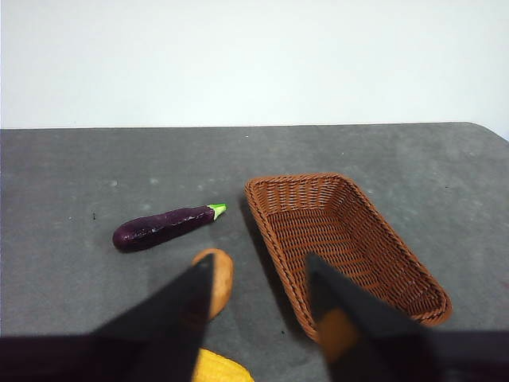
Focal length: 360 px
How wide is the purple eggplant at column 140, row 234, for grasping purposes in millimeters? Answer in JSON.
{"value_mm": 38}
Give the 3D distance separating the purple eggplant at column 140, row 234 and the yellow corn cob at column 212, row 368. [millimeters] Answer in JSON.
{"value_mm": 210}
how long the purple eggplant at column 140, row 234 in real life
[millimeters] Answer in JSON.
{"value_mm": 162}
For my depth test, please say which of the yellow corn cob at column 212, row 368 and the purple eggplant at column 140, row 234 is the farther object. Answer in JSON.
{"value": "purple eggplant"}
